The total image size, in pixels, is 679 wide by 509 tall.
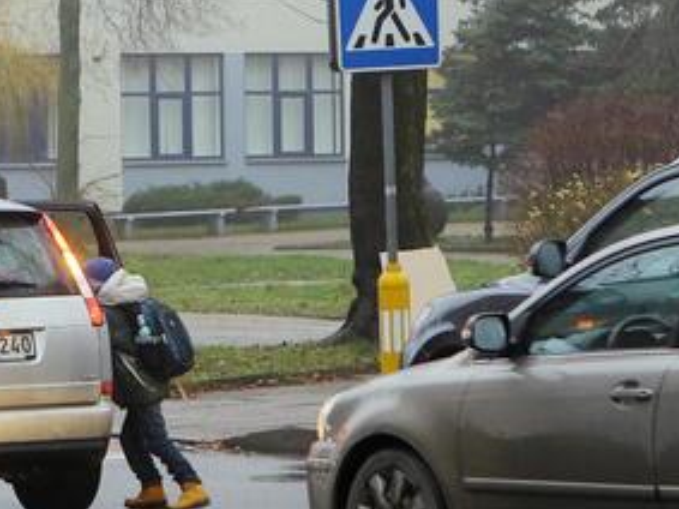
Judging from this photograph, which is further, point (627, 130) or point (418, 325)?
point (627, 130)

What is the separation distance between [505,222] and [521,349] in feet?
157

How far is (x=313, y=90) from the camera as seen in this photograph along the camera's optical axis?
70.4 metres

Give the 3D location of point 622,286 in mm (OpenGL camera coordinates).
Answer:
(997, -113, -10762)

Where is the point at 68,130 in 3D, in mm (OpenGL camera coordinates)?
(-4171, 1902, -46215)

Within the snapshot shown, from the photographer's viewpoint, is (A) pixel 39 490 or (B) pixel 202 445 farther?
(B) pixel 202 445

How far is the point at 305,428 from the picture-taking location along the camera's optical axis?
18712 millimetres

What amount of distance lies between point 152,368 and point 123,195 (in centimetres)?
5154

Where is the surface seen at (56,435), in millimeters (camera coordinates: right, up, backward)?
(-1328, -853, -14109)

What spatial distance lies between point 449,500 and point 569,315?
0.82 meters

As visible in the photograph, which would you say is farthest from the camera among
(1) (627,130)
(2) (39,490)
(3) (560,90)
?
(3) (560,90)

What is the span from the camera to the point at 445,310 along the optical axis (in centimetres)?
1593

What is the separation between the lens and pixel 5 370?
1401 centimetres

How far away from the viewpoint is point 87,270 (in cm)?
1545

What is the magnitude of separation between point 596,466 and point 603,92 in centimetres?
4649

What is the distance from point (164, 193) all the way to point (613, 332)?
177 feet

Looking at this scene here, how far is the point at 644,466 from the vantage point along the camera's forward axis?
10.3 metres

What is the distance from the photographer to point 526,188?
4151 centimetres

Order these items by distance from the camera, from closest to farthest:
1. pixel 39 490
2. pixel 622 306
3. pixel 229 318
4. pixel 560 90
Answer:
pixel 622 306, pixel 39 490, pixel 229 318, pixel 560 90

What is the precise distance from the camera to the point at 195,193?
64770mm

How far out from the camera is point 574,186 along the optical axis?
117 ft

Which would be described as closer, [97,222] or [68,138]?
[97,222]

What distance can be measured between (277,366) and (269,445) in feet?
14.4
